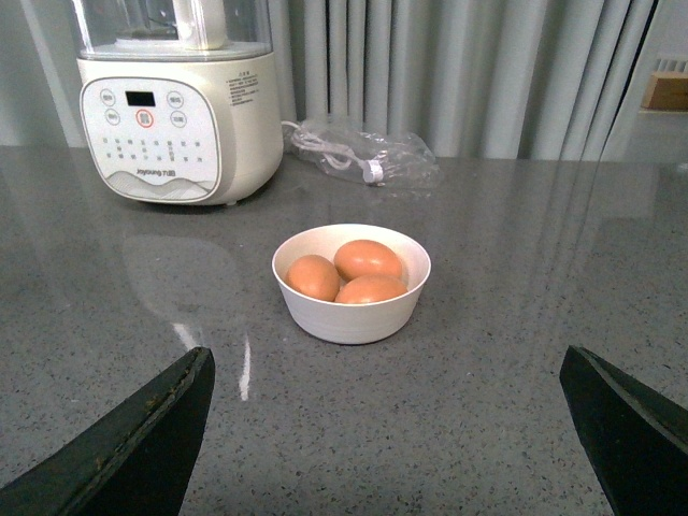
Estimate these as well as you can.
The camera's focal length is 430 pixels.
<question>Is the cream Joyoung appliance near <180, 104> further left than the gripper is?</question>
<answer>yep</answer>
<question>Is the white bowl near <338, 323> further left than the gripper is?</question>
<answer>yep</answer>
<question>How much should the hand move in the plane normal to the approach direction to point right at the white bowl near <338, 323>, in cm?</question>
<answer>left 1.3 cm; down 11.1 cm</answer>
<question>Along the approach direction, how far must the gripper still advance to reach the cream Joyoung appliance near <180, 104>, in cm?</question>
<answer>37.7 cm</answer>
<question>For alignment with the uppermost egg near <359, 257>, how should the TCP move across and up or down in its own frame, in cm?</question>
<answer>right 0.3 cm; down 10.1 cm</answer>
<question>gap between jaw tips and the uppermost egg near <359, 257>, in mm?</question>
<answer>249 mm</answer>
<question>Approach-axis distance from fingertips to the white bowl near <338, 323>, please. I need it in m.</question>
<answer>0.156 m</answer>
